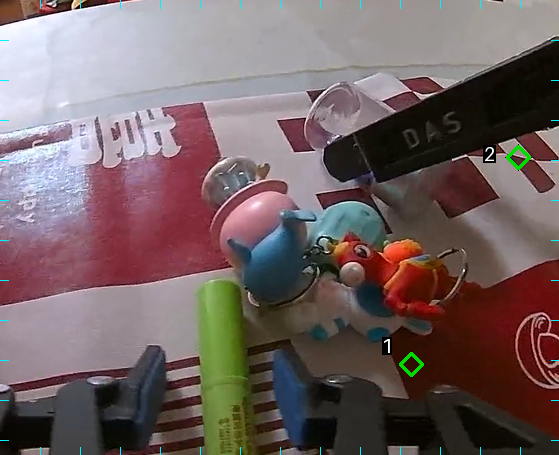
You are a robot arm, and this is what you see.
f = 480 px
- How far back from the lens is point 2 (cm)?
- Roughly 27.1 centimetres.
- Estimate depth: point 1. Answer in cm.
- Estimated at 17.6 centimetres.
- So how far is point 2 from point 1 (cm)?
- My estimate is 16.6 centimetres.
